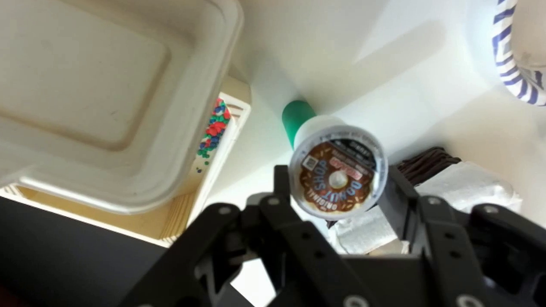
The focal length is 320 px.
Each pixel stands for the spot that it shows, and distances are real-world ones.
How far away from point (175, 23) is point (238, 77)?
72 millimetres

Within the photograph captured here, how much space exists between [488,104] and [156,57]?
0.284m

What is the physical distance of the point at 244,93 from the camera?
23.0 cm

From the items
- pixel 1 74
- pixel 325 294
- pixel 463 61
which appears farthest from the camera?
pixel 463 61

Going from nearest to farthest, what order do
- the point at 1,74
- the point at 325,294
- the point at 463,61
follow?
1. the point at 325,294
2. the point at 1,74
3. the point at 463,61

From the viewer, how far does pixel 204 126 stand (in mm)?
153

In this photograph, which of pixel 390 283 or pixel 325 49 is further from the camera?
pixel 325 49

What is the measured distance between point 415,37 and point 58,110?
25.6 cm

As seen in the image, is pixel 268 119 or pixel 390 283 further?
pixel 268 119

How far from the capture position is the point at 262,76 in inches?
10.28

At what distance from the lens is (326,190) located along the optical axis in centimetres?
16.1

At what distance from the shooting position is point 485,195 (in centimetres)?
22.4

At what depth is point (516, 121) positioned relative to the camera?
11.70 inches

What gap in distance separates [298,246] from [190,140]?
8.0 cm

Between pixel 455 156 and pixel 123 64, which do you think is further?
pixel 455 156

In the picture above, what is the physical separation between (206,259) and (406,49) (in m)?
0.243

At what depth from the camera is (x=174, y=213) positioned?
27.9 centimetres

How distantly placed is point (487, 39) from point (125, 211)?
29.8cm

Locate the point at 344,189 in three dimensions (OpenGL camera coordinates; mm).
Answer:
(36, -18, -161)

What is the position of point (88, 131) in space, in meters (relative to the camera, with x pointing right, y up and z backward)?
(-0.093, 0.011, -0.160)

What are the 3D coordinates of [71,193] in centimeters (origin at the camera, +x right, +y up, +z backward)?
(-7.7, -1.5, -12.2)

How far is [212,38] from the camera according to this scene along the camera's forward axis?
0.191m

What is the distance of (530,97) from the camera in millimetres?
251
